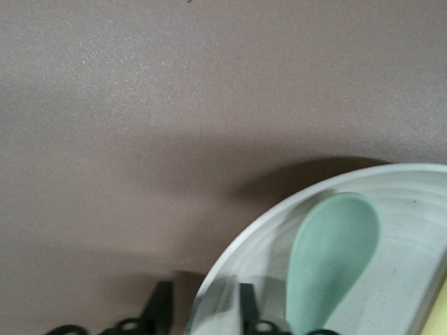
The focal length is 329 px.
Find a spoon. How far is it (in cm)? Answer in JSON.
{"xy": [332, 255], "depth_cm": 15.6}
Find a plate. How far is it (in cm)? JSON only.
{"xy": [409, 239], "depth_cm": 16.4}
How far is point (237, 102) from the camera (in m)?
0.151
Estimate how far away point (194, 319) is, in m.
0.150
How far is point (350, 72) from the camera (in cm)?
15.0
